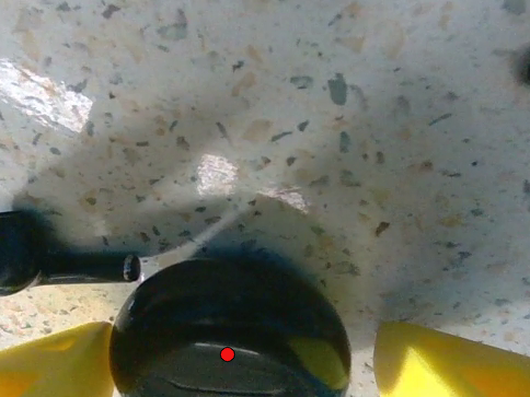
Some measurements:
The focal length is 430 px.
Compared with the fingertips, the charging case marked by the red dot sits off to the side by 0.3 cm to the left.
